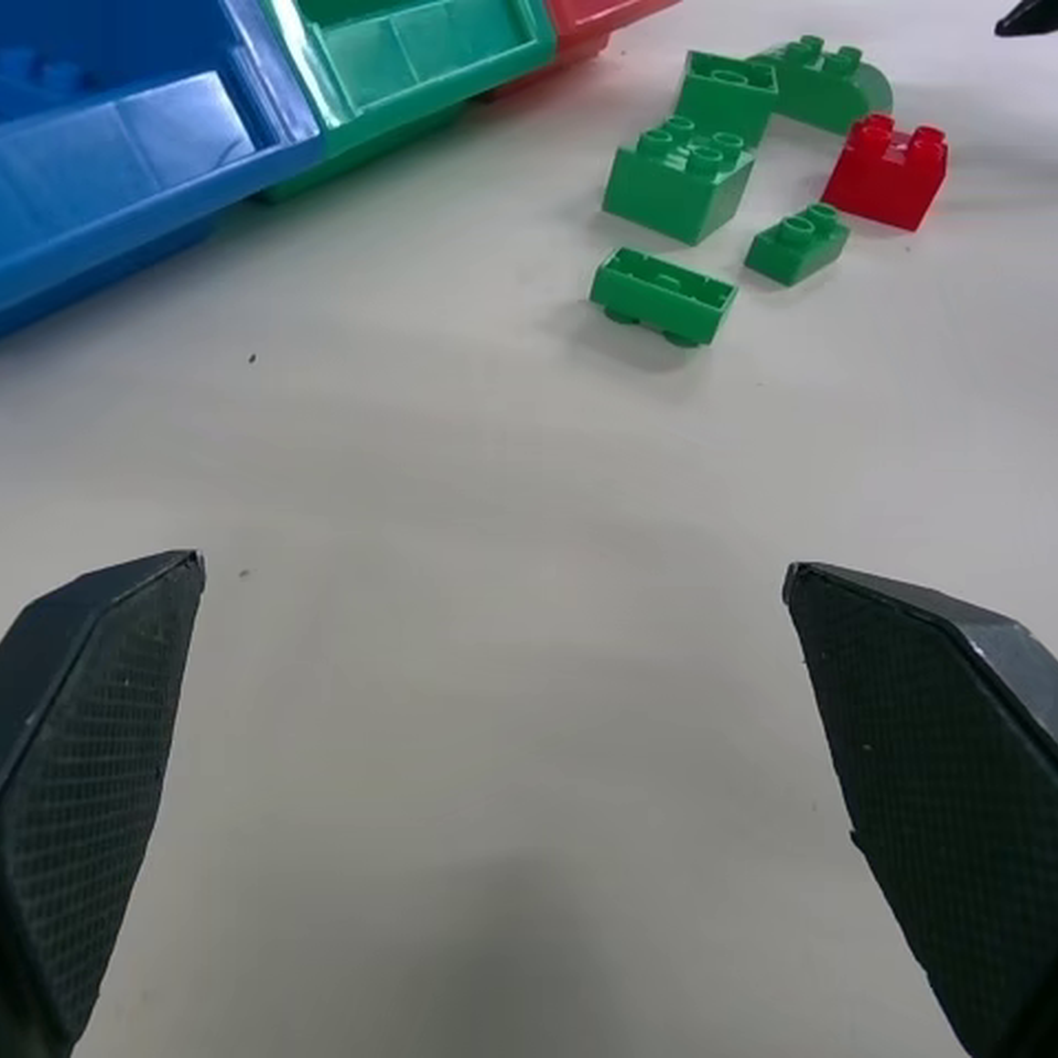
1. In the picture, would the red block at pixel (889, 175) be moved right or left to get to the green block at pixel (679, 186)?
left
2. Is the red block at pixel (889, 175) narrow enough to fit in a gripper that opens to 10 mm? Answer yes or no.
No.
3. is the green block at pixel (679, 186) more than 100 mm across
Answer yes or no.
No.
